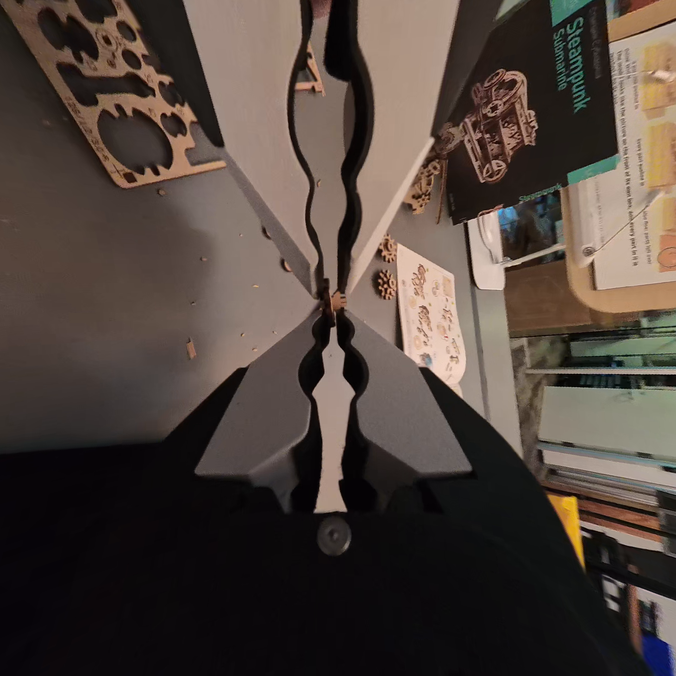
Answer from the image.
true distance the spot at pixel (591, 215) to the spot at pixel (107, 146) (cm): 46.4
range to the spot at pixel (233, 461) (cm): 6.7
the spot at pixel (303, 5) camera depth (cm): 6.2
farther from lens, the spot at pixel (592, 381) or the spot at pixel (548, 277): spot at pixel (592, 381)
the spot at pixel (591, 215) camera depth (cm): 34.0
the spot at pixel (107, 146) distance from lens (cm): 13.1
